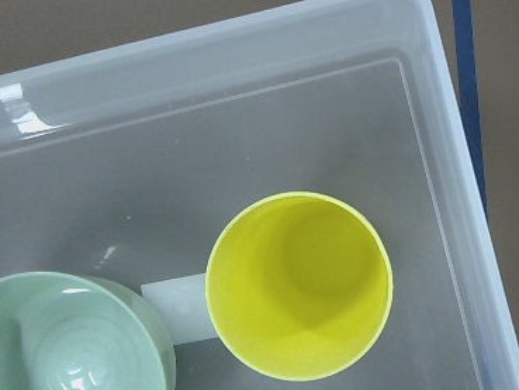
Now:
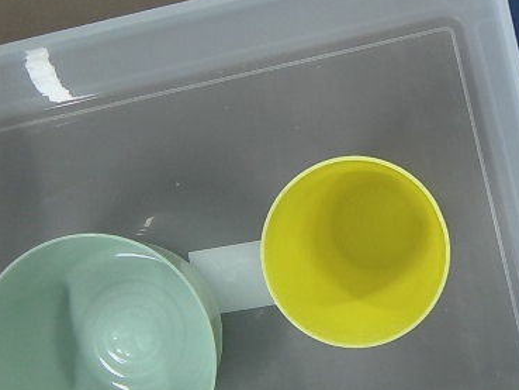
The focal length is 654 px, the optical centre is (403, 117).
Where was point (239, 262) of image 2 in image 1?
[192, 294]
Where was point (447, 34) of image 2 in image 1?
[395, 64]
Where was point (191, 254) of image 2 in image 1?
[144, 286]
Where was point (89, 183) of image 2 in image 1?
[40, 219]
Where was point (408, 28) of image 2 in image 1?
[356, 59]
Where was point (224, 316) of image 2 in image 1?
[178, 348]
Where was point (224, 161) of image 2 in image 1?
[176, 193]
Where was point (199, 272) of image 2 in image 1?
[151, 305]
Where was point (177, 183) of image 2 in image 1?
[129, 217]
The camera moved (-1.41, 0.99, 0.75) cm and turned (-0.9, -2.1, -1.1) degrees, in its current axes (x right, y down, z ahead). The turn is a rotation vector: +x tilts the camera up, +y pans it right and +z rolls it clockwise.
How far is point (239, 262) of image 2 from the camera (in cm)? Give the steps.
Same point in image 1: (192, 294)
Lens distortion: small
Corrected for the turn = (192, 294) rotated by (0.9, 2.1, 1.1) degrees = (216, 277)
Shift in x = 216 - 239 = -23 px
Pixels from centre = 216 - 403 = -187 px
Depth = (focal length * move right - pixels from centre * move ahead) / shift = (654 * (-1.41) - (-187) * 0.75) / (-23) = (-922.14 - (-140.25)) / (-23) = -781.89 / (-23) = 34.0 cm
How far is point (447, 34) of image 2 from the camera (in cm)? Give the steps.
Same point in image 1: (395, 64)
Lens distortion: small
Corrected for the turn = (395, 64) rotated by (0.9, 2.1, 1.1) degrees = (420, 54)
Shift in x = 420 - 447 = -27 px
Pixels from centre = 420 - 403 = 17 px
Depth = (focal length * move right - pixels from centre * move ahead) / shift = (654 * (-1.41) - 17 * 0.75) / (-27) = (-922.14 - 12.75) / (-27) = -934.89 / (-27) = 34.6 cm
